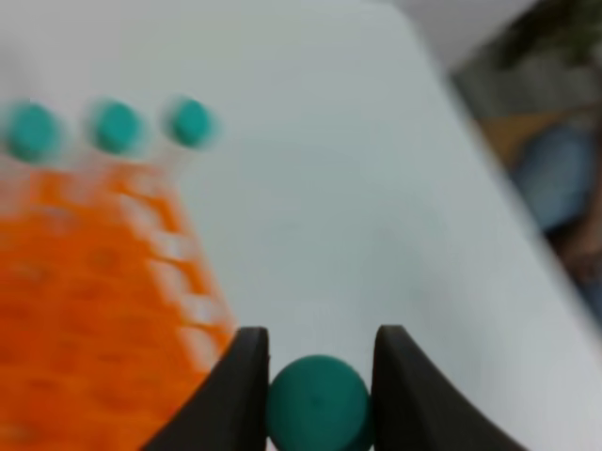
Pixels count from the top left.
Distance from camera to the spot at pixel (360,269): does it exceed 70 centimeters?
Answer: No.
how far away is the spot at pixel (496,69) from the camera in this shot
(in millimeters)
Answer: 2049 millimeters.
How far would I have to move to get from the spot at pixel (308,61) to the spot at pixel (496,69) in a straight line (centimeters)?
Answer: 172.3 centimeters.
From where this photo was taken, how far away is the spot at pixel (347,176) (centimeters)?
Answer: 48.8 centimeters.
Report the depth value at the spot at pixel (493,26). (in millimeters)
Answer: 902 millimeters.
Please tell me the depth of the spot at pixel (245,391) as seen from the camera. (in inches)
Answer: 3.7 inches.
